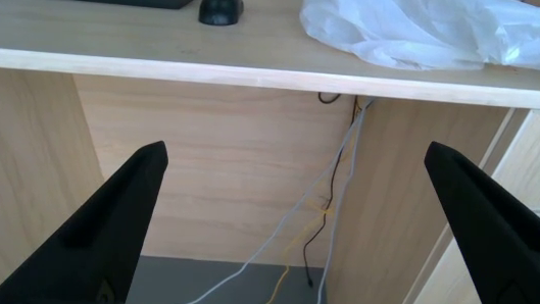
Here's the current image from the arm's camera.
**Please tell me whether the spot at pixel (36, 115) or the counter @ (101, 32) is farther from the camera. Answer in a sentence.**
Between the spot at pixel (36, 115) and the counter @ (101, 32), the one lying at greater depth is the spot at pixel (36, 115).

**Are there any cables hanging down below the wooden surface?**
Yes, several cables hang down below it.

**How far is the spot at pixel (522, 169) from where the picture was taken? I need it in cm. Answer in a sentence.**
The spot at pixel (522, 169) is at a depth of 37.2 centimetres.

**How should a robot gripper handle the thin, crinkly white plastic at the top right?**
It should pinch a fold gently and lift slowly so the thin plastic doesn't tear.

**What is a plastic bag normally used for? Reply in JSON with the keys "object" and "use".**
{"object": "plastic bag", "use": "holding and carrying items"}

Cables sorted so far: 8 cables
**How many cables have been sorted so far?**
So far, 8 cables have been sorted.

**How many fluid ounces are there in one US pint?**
There are 16 US fluid ounces in one US pint.

